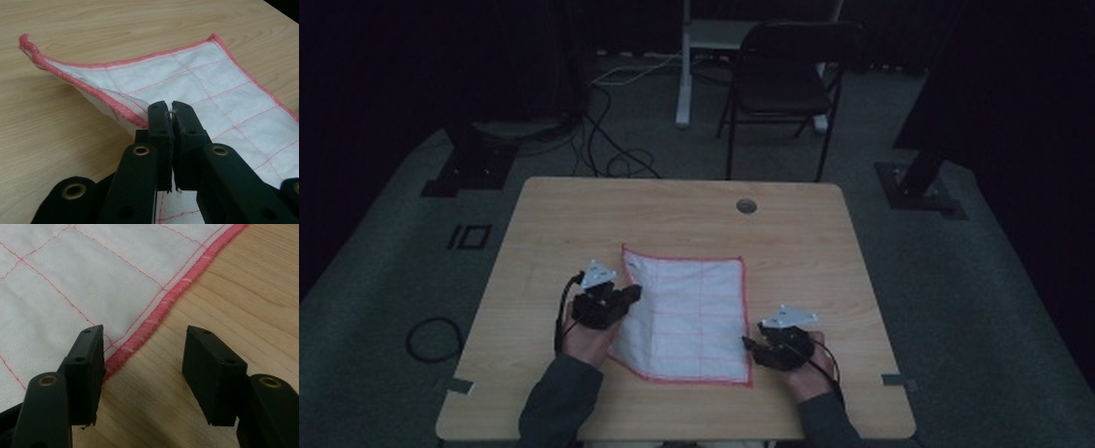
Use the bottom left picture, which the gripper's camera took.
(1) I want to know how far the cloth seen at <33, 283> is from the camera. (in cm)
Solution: 13.1 centimeters
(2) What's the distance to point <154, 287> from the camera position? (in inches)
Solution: 5.4 inches
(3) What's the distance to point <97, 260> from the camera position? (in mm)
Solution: 144 millimeters
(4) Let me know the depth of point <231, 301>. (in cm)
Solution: 13.8 centimeters
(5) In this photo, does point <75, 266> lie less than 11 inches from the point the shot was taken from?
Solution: yes
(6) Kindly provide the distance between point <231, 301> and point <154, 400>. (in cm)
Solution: 7.6 centimeters
